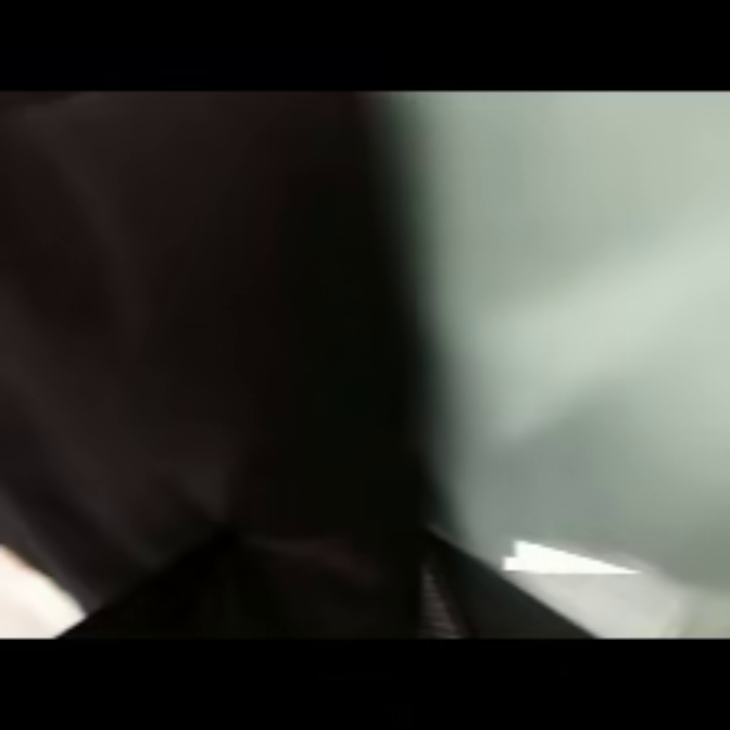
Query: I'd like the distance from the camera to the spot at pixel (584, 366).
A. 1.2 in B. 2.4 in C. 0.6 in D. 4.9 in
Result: D
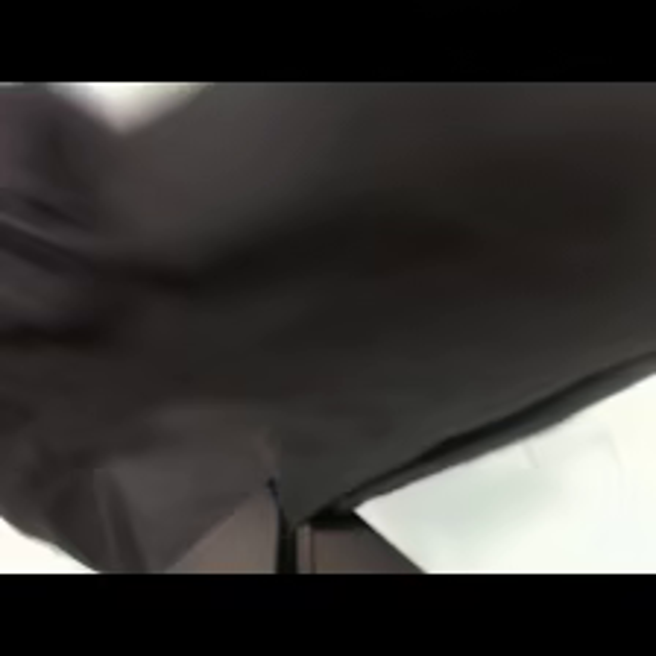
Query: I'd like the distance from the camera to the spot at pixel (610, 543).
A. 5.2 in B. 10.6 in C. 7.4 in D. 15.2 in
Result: B
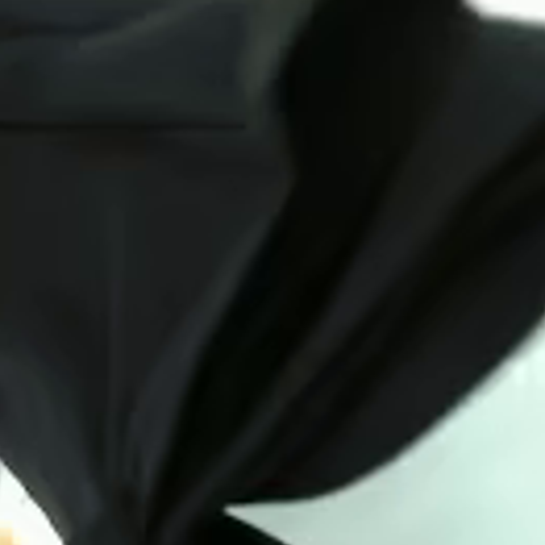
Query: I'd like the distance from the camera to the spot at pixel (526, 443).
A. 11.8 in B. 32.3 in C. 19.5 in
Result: A
